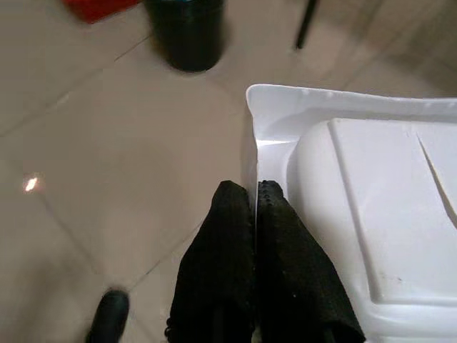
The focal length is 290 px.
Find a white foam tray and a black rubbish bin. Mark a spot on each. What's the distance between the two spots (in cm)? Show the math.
White foam tray: at (364, 164), depth ≈ 10.6 cm
Black rubbish bin: at (186, 25), depth ≈ 77.1 cm
Gap in the image plane ≈ 41.7 cm
Depth gap = 77.1 − 10.6 = 66.5 cm
Straight-line distance = √(gap in the image plane² + depth gap²) = √(41.7² + 66.5²) = 78.5 cm
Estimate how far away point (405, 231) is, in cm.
8.9
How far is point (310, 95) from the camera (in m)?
0.11
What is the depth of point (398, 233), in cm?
8.9
